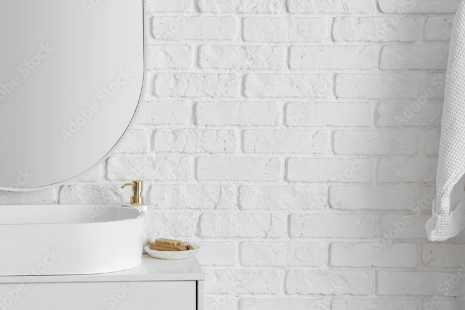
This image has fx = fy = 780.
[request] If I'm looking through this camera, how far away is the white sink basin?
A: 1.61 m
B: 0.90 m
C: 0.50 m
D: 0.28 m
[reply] A
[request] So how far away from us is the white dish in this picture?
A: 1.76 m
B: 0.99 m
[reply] A
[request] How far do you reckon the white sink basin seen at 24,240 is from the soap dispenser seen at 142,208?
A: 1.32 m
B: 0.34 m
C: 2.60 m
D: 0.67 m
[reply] B
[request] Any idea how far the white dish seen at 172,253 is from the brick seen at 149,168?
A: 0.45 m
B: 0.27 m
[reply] B
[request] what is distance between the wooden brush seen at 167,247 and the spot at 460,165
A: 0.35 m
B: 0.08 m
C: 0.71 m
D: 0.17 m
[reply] C
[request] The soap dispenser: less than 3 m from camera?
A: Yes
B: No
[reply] A
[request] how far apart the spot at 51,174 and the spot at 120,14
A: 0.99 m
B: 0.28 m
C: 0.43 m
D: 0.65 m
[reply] C
